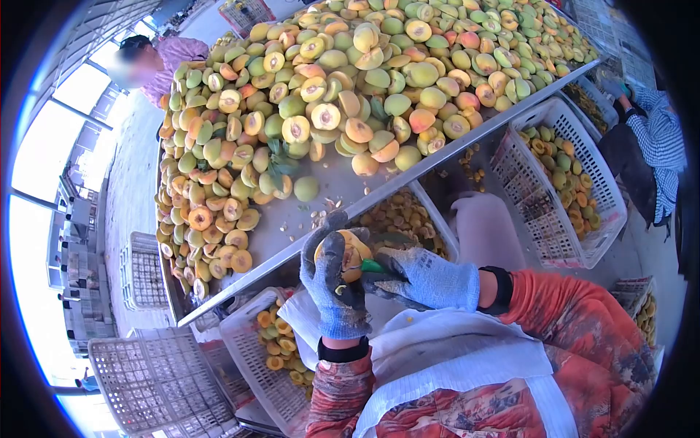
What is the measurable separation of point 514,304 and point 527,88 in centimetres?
53.8

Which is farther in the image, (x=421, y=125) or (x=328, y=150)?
(x=328, y=150)

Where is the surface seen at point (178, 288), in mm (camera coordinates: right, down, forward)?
(-640, 232, 615)

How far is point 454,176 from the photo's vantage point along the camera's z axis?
33.22 inches

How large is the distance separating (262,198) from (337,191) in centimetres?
19.9

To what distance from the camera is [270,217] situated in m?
0.547

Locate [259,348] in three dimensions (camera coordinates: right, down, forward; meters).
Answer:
(-0.390, 0.516, 0.775)

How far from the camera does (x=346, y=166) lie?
1.646 ft

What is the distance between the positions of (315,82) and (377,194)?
28.6 centimetres

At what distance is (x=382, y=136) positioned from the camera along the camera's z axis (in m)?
0.444

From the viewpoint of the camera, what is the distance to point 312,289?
9.67 inches

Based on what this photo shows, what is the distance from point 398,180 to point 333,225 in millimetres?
209

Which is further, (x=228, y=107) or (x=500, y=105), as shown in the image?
(x=228, y=107)

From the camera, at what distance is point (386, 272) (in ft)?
0.802

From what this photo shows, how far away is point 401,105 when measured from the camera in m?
0.434

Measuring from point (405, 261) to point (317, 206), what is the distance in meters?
0.316

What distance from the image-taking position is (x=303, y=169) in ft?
1.772

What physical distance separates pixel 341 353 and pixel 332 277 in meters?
0.103

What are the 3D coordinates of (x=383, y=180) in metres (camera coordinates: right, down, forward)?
(0.067, -0.097, 0.482)

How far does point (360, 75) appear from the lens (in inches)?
18.68
